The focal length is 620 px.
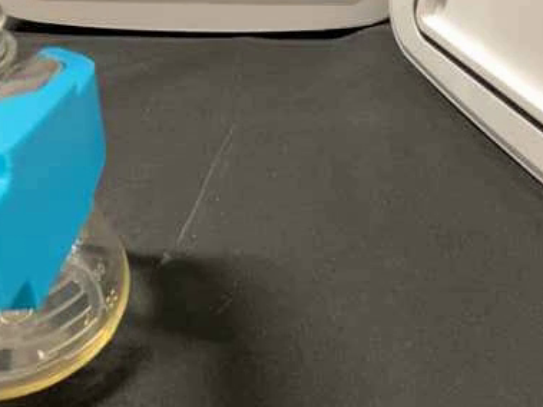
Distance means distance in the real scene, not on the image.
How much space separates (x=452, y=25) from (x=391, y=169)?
0.087 m

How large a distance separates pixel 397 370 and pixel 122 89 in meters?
0.218

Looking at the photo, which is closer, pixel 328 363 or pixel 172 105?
pixel 328 363

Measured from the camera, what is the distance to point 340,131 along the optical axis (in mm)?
323

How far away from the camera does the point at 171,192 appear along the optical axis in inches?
11.40

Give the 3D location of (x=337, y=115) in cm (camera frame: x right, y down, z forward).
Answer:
(3.5, -4.7, 33.2)

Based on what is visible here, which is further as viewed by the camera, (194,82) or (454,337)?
(194,82)

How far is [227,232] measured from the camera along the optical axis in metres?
0.271

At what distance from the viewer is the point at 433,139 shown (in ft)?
1.039

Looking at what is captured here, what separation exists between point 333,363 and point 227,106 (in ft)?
0.538

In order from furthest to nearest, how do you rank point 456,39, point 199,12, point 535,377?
1. point 199,12
2. point 456,39
3. point 535,377

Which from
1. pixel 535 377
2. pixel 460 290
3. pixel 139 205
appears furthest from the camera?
pixel 139 205

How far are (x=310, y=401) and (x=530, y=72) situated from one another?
0.584 ft

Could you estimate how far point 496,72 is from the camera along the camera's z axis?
30.0 centimetres

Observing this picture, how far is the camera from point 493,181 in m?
0.295

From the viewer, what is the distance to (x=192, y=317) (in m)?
0.240

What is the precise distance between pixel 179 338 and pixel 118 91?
6.73 inches

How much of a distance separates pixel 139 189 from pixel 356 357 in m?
0.128

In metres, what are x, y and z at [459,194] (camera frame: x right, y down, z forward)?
(0.086, -0.004, 0.289)

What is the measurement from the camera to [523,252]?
0.264 meters

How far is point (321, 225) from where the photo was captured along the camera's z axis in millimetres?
275

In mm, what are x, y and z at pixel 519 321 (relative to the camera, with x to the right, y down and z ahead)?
(93, 44, 240)
